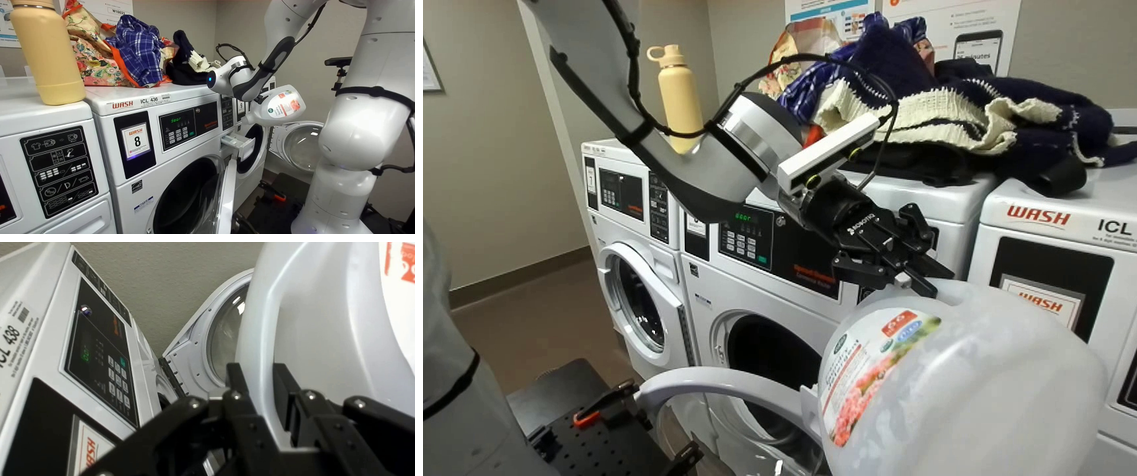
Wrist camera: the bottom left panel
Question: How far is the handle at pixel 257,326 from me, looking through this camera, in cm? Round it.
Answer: 16cm

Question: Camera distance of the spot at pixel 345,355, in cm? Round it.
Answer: 18cm

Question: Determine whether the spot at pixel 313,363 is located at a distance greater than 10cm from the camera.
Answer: yes

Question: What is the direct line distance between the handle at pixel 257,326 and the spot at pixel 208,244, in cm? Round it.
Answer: 72cm

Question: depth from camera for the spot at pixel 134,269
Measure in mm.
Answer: 795mm

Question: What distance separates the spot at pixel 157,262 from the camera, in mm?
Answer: 803mm

